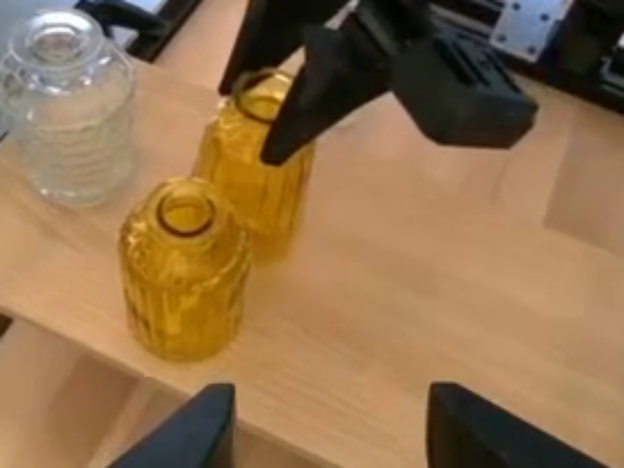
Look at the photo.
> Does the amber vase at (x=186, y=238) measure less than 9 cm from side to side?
yes
